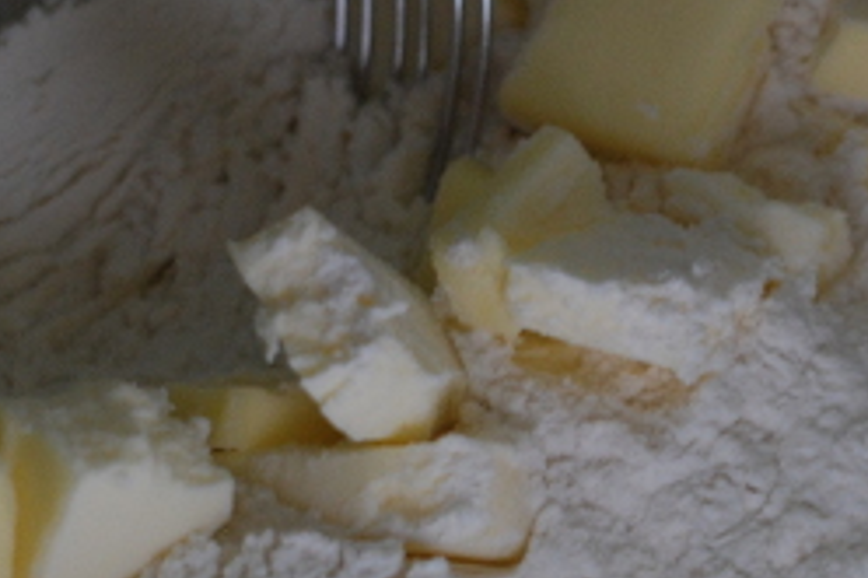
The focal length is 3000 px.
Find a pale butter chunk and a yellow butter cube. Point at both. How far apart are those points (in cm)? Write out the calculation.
Pale butter chunk: at (411, 492), depth: about 25.7 cm
Yellow butter cube: at (649, 57), depth: about 27.9 cm
Difference across the image: about 4.5 cm
Depth difference = 27.9 - 25.7 = 2.2 cm
Distance = sqrt(difference across the image^2 + depth difference^2) = sqrt(4.5^2 + 2.2^2) = 5.0 cm
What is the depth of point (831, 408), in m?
0.26
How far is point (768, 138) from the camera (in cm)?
28.4
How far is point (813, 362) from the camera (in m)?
0.26
